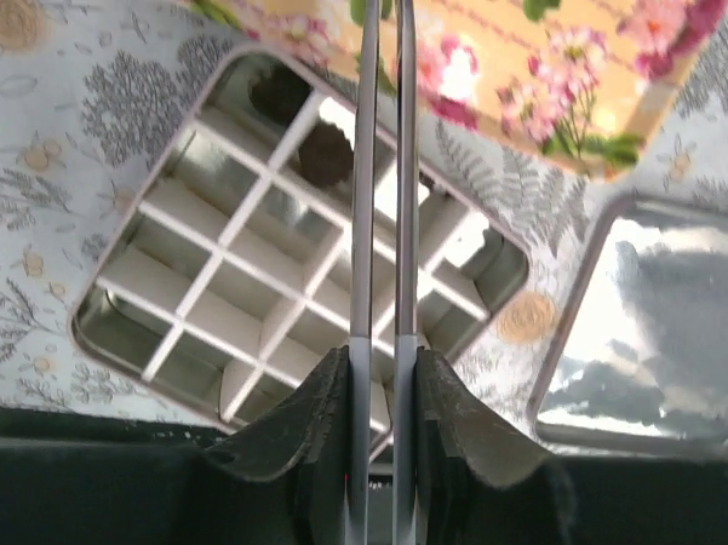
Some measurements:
In the camera image, which side of the shallow silver tin tray located at (708, 290) is the hand on: right or left? Answer: Left
Is the floral tray located at (557, 78) farther than 0.53 m from the gripper's fingertips by straight-line distance? Answer: No
On the screen, to get to the shallow silver tin tray located at (708, 290), which vertical direction does the floral tray located at (557, 78) need to take? Answer: Down
